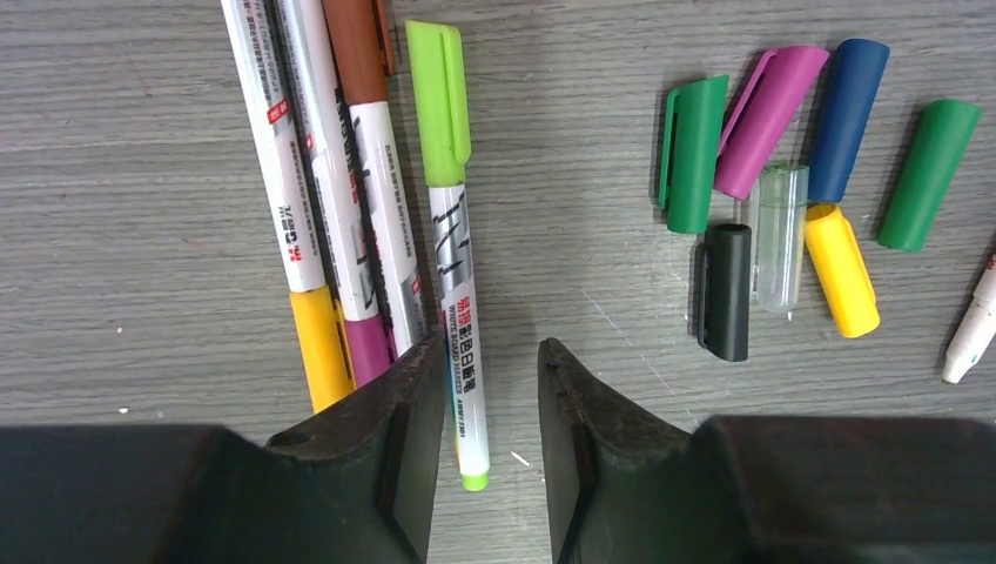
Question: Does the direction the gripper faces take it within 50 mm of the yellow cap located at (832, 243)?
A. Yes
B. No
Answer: B

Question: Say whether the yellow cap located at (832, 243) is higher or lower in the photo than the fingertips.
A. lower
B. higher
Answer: B

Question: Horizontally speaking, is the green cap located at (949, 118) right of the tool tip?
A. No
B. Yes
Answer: B

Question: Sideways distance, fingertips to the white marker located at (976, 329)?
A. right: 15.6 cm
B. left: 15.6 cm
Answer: A

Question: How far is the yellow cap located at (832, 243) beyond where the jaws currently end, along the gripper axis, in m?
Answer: 0.020 m

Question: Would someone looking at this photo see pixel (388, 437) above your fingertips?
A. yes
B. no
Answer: B

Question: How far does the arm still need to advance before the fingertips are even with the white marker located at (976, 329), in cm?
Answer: 1.0 cm

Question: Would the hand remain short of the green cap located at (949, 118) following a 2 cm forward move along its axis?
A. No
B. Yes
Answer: B

